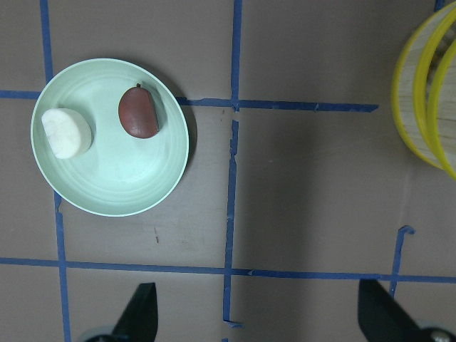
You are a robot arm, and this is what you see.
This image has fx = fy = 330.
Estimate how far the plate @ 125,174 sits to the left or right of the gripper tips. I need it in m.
Left by 0.156 metres.
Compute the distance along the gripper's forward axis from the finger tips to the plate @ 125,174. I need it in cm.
29.1 centimetres.
